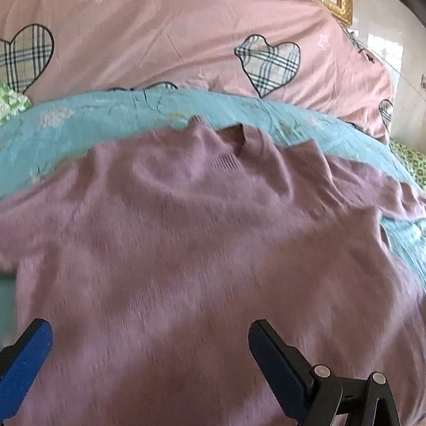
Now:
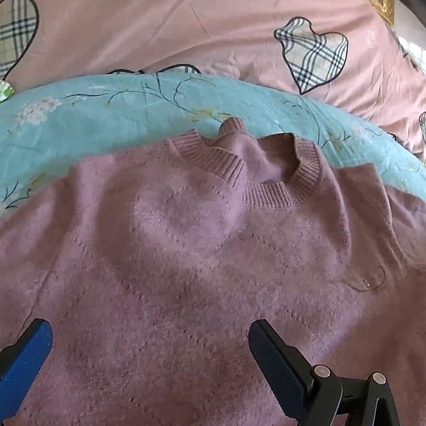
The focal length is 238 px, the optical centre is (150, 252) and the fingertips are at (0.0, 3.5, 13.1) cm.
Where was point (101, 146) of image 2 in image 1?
[107, 138]
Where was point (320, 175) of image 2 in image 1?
[263, 147]
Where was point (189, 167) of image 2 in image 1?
[166, 146]
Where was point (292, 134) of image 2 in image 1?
[241, 124]
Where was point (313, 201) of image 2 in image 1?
[258, 166]
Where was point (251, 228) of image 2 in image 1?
[210, 179]
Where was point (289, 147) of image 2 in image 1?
[239, 133]
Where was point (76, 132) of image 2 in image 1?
[88, 130]
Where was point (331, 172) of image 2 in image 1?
[273, 146]
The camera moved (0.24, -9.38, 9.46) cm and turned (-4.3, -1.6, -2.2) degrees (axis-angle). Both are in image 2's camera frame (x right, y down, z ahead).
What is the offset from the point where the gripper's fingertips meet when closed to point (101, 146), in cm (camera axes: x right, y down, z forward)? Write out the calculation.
Match in image 1: (107, 138)
Lens distortion: too large to triangulate
Depth by eye ≈ 24.8 cm
Right of the camera ≈ -5.6 cm
Down from the camera ≈ -12.1 cm
From the fingertips = (right, down, depth) - fingertips = (-5.6, -12.1, 24.8) - (0.0, 3.5, 13.1) = (-5.6, -15.6, 11.7) cm
Between the fingers? no
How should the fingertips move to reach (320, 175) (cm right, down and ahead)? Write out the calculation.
Match in image 1: (263, 147)
Lens distortion: too large to triangulate
Depth by eye ≈ 19.8 cm
Right of the camera ≈ 18.3 cm
Down from the camera ≈ -8.3 cm
From the fingertips = (right, down, depth) - fingertips = (18.3, -8.3, 19.8) - (0.0, 3.5, 13.1) = (18.3, -11.8, 6.7) cm
Between the fingers? no
